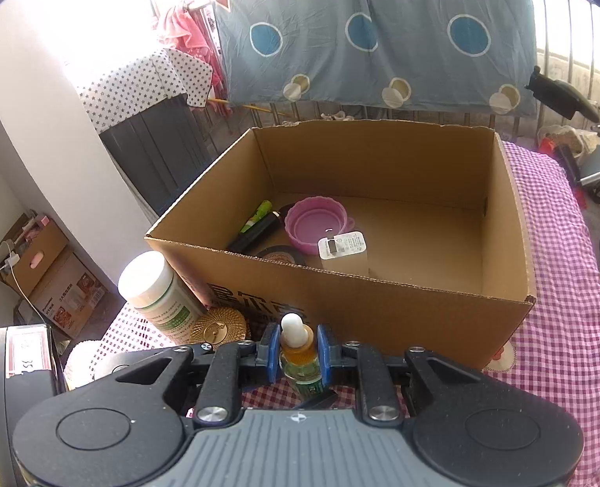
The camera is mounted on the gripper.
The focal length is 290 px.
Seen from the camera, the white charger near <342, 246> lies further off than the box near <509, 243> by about 0.081 m.
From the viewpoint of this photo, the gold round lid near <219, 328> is 0.233 m away.
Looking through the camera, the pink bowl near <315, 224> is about 0.342 m away.
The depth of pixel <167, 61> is 0.956 m.
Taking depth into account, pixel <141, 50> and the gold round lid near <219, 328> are 1.915 m apart.
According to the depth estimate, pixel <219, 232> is 0.326 m from the camera.
